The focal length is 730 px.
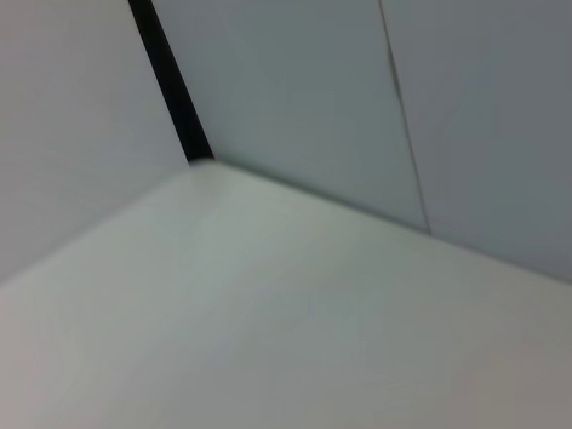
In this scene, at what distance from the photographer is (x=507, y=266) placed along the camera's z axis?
26.10 inches

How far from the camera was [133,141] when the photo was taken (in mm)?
949

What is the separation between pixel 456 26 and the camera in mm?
558

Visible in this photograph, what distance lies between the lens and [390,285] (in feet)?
2.246

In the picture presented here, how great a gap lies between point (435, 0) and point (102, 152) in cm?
50.8

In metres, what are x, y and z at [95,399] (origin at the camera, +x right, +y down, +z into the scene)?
(-0.172, 0.166, 0.663)

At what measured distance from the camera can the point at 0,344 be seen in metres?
0.781

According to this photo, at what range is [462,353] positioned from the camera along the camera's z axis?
588 millimetres

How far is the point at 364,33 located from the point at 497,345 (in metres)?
0.283

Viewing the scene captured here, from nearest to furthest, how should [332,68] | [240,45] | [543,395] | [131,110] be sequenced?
[543,395], [332,68], [240,45], [131,110]

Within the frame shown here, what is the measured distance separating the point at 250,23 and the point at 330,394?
0.387m

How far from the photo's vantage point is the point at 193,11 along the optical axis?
0.827 metres

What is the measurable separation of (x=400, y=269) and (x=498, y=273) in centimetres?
9.0

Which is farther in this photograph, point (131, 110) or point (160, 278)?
point (131, 110)

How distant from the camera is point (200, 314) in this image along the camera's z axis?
728 mm

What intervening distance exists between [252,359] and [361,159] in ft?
0.764

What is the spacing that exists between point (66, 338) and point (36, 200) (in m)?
0.204

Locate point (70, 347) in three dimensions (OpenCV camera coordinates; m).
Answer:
(-0.217, 0.134, 0.742)

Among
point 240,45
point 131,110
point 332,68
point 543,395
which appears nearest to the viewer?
point 543,395

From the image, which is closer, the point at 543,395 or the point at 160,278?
the point at 543,395

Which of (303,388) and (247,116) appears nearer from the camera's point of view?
(303,388)

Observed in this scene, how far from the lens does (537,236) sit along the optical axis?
2.046 feet

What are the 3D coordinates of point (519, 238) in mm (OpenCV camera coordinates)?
(200, 20, 641)
